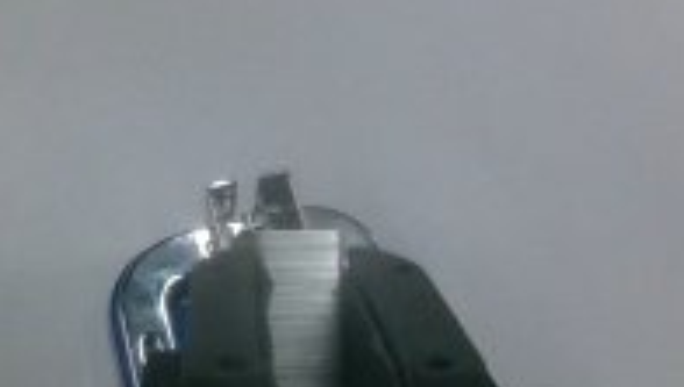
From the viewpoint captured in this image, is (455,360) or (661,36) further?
(661,36)

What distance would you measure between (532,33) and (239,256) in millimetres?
128

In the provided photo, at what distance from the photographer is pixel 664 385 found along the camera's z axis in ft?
0.535

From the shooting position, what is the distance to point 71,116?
17.4 cm

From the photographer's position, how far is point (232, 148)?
0.176 m

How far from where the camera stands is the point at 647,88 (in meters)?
0.200

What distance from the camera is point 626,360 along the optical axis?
16.4 centimetres

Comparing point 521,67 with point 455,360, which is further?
point 521,67

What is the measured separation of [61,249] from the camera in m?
0.158

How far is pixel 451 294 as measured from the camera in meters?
0.166

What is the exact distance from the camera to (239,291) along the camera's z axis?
0.091 metres

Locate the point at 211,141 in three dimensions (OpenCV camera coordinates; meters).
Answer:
(-0.031, -0.012, 0.176)

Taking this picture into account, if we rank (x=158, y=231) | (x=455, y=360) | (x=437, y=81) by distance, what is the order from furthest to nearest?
(x=437, y=81) > (x=158, y=231) > (x=455, y=360)

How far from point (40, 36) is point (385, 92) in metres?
0.086

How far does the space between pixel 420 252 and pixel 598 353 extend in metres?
0.042

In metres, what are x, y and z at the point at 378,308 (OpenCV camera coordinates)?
(0.004, 0.014, 0.089)

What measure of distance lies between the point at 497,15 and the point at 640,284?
7.6 centimetres

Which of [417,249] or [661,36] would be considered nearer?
[417,249]

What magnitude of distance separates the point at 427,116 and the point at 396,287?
0.098 metres

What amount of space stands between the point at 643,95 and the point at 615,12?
2.6 centimetres

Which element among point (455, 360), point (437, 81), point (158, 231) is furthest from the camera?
point (437, 81)

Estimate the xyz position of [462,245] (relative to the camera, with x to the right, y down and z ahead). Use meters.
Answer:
(0.026, 0.012, 0.172)

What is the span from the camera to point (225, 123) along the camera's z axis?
179 millimetres
